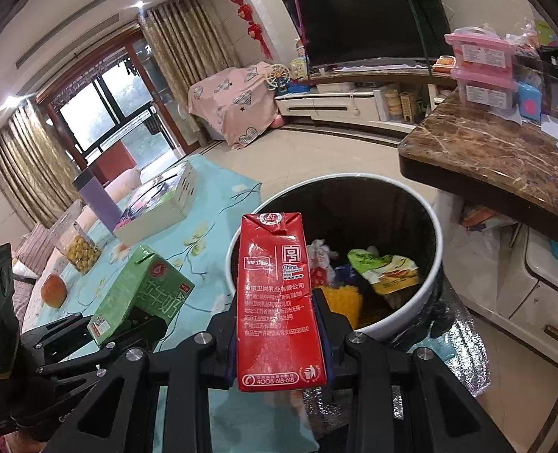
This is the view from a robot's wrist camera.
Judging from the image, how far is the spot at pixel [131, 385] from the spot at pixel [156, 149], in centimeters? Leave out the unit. 424
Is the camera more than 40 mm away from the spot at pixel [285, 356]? Yep
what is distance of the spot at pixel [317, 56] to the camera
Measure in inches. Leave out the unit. 58
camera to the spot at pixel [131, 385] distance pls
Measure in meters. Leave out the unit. 0.05
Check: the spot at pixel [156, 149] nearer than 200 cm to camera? Nope
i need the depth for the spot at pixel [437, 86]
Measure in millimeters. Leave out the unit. 893
